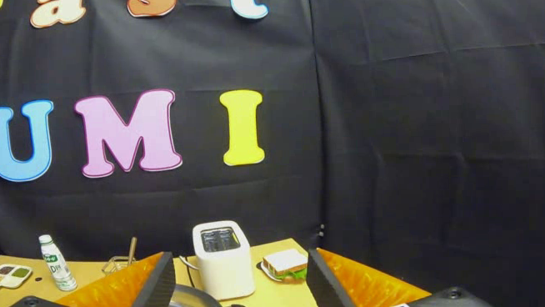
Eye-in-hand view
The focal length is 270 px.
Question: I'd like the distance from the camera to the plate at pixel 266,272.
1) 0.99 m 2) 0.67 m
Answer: 2) 0.67 m

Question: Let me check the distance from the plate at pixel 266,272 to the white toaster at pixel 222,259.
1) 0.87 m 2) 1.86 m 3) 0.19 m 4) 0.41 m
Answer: 3) 0.19 m

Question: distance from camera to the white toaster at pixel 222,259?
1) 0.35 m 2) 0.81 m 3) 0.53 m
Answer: 3) 0.53 m

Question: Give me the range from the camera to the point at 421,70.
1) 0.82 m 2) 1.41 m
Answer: 1) 0.82 m

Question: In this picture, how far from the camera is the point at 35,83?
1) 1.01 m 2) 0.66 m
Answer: 2) 0.66 m

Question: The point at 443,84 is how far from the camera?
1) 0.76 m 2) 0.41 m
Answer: 1) 0.76 m

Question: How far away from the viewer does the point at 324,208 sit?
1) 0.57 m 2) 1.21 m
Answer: 2) 1.21 m

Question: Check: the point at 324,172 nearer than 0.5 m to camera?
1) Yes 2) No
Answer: 2) No

